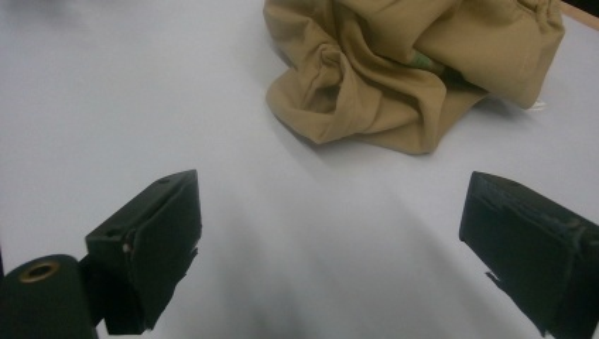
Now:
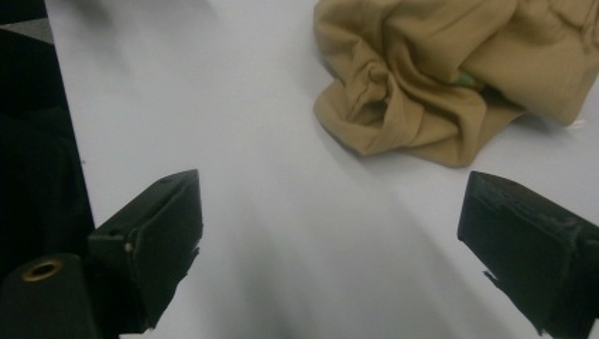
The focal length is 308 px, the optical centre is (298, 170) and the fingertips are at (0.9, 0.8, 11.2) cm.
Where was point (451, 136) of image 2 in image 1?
[411, 122]
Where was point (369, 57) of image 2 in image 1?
[321, 39]
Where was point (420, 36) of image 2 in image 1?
[371, 10]
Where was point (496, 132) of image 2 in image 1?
[458, 117]
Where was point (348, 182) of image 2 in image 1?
[301, 175]
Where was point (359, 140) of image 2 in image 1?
[312, 128]
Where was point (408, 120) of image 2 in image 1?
[364, 105]
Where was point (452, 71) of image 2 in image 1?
[407, 49]
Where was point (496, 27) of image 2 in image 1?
[450, 3]
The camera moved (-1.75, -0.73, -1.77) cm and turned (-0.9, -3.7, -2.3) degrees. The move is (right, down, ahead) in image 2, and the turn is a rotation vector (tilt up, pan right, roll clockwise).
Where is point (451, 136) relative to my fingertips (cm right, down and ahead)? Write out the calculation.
In image 1: (411, 122)
Lens distortion: small
Without the rotation = (411, 122) rotated by (0.9, 3.7, 2.3) degrees = (436, 121)
Shift in x = 436 - 451 = -15 px
Pixels from centre = 436 - 298 = 138 px
Depth = (focal length · move right - pixels from centre · move ahead) / shift = (308 · (-1.75) - 138 · (-1.77)) / (-15) = (-539 - (-244.26)) / (-15) = -294.74 / (-15) = 19.6 cm
Right of the camera = (x - centre x) · depth / focal length = (451 - 298) · 19.6 / 308 = 9.7 cm
Down from the camera = (y - centre y) · depth / focal length = (136 - 170) · 19.6 / 308 = -2.2 cm
Offset = (right, down, depth) - fingertips = (9.7, -2.2, 19.6) - (0.9, 0.8, 11.2) = (8.8, -3.0, 8.4) cm
If I closed now, would that point be between the fingertips? no
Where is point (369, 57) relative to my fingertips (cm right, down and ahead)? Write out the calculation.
In image 1: (321, 39)
Lens distortion: small
Without the rotation = (321, 39) rotated by (0.9, 3.7, 2.3) degrees = (347, 34)
Shift in y = 34 - 57 = -23 px
Pixels from centre = 34 - 170 = -136 px
Depth = (focal length · move down - pixels from centre · move ahead) / shift = (308 · (-0.73) - (-136) · (-1.77)) / (-23) = (-224.84 - 240.72) / (-23) = -465.56 / (-23) = 20.2 cm
Right of the camera = (x - centre x) · depth / focal length = (369 - 298) · 20.2 / 308 = 4.7 cm
Down from the camera = (y - centre y) · depth / focal length = (57 - 170) · 20.2 / 308 = -7.4 cm
Offset = (right, down, depth) - fingertips = (4.7, -7.4, 20.2) - (0.9, 0.8, 11.2) = (3.8, -8.2, 9.0) cm
If I closed now, would that point be between the fingertips? no
